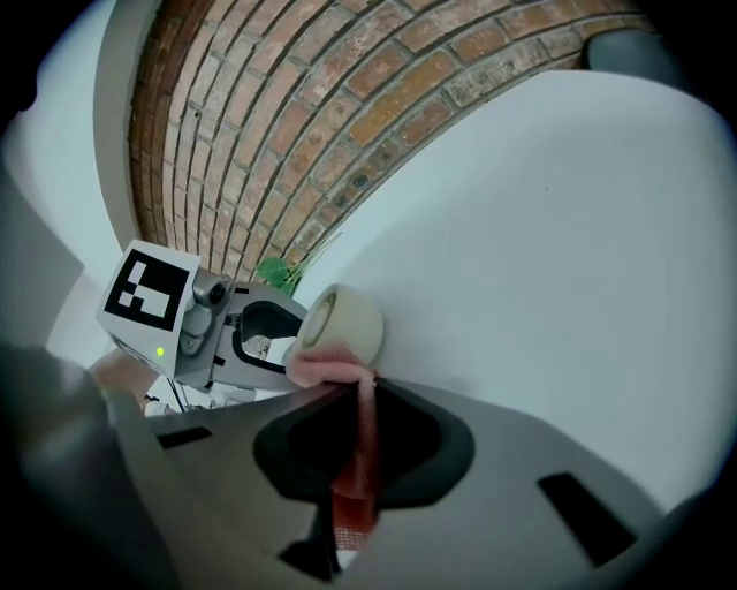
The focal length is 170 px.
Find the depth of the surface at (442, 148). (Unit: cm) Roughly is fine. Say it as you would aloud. twenty-one centimetres
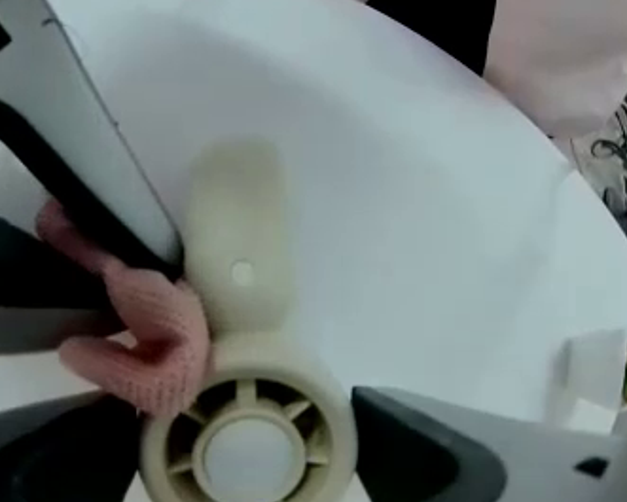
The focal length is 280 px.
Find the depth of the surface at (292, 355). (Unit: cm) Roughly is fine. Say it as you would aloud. eight centimetres
